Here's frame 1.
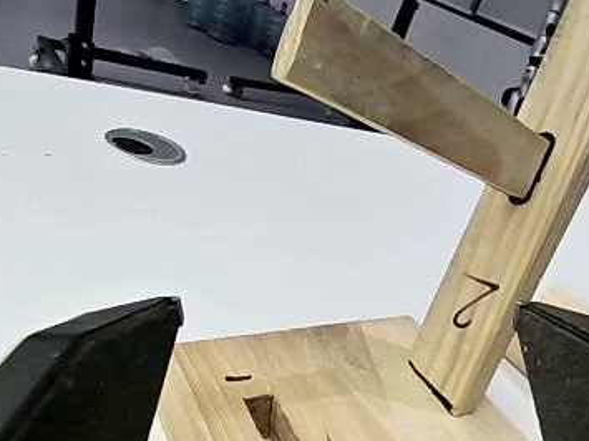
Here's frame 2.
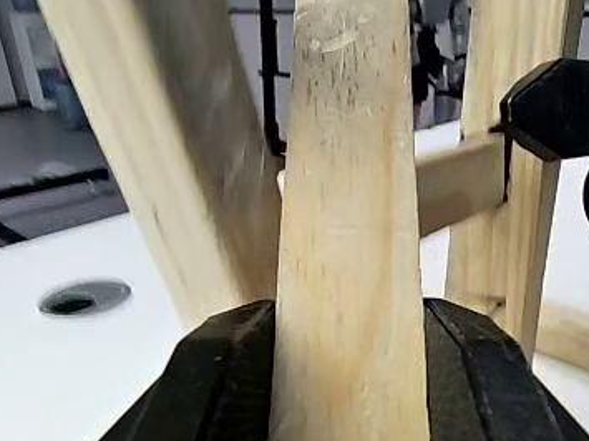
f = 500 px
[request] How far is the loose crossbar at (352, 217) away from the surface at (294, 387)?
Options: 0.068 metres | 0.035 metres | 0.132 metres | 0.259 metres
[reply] 0.035 metres
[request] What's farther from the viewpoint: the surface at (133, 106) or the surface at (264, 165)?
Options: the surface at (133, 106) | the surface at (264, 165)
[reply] the surface at (264, 165)
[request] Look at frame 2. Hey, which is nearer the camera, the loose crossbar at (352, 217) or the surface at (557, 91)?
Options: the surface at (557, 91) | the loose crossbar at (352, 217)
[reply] the loose crossbar at (352, 217)
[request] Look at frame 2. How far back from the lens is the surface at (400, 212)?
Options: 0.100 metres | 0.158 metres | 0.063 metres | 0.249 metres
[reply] 0.100 metres
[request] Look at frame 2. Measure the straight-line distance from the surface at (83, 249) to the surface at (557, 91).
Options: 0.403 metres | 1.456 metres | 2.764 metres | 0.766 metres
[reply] 0.403 metres
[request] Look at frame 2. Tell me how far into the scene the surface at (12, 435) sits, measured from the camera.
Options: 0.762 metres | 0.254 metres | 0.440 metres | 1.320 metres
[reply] 0.254 metres
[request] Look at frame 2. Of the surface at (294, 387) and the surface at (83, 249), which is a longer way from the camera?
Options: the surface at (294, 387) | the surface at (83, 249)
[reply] the surface at (83, 249)
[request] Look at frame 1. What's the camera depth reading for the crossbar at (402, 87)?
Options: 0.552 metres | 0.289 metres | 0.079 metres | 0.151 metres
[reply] 0.151 metres
